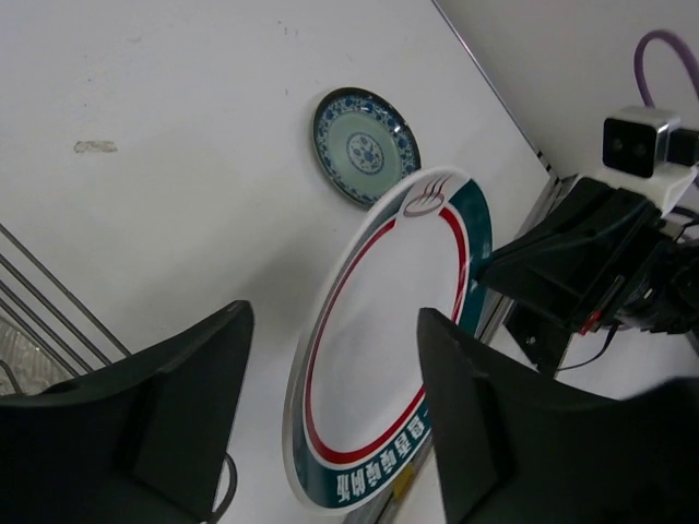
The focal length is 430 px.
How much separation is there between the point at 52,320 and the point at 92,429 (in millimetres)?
301

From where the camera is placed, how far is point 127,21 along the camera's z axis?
0.385 metres

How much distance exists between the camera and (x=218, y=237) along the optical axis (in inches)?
15.20

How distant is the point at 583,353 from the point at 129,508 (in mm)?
708

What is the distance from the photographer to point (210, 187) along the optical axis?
1.288 ft

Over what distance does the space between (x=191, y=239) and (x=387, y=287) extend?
224 mm

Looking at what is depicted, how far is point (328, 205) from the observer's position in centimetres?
46.0

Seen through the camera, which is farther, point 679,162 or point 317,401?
point 679,162

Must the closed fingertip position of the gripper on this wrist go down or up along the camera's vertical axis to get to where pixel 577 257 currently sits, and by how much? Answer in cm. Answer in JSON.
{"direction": "up", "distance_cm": 2.3}

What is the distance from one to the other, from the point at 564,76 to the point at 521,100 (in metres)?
0.078

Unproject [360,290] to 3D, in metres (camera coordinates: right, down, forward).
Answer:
(0.005, 0.011, 0.194)

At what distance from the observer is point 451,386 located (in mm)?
101

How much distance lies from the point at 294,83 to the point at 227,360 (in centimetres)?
41.8

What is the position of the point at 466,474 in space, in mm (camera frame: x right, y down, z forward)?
(25, 44, 89)

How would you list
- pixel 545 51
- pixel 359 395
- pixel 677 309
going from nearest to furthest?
1. pixel 359 395
2. pixel 677 309
3. pixel 545 51

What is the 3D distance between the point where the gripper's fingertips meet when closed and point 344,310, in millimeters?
38

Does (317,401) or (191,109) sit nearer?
(317,401)

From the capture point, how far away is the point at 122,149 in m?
0.358

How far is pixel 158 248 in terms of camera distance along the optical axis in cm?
35.6

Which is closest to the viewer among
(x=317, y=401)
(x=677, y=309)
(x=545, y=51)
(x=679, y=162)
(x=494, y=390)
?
(x=494, y=390)

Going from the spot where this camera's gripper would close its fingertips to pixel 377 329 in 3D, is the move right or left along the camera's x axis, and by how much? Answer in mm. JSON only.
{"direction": "right", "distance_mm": 20}

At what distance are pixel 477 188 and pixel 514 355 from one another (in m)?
0.391

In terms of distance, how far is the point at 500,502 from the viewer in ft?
0.241

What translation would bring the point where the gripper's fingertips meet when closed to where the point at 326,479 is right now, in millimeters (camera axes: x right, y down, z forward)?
(-5, 82, 47)

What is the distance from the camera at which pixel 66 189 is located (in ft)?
1.076

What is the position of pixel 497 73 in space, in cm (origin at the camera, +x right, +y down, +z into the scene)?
(25.7, -33.4, 74.0)

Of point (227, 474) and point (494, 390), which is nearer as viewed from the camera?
point (494, 390)
